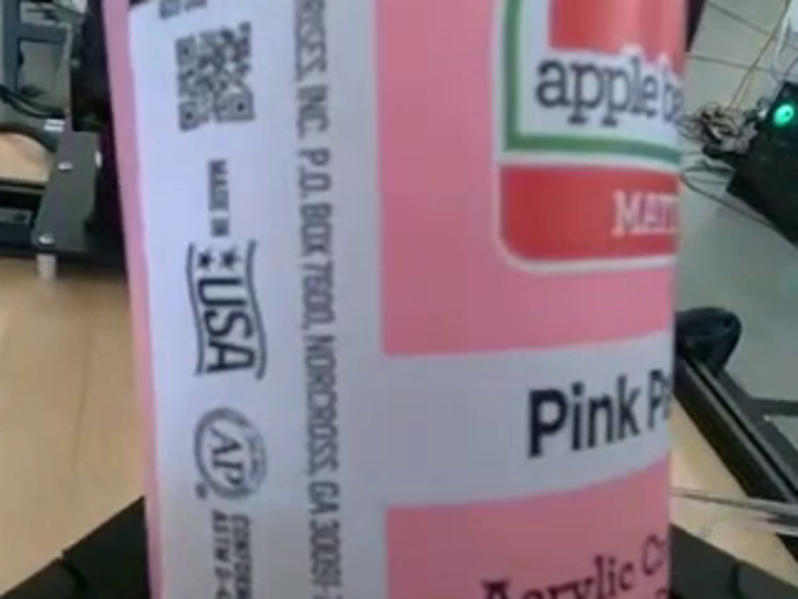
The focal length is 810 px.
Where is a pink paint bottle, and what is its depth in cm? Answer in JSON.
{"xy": [399, 73], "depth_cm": 5.1}
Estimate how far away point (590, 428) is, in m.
0.058
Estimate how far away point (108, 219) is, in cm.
52.9
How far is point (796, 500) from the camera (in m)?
0.448
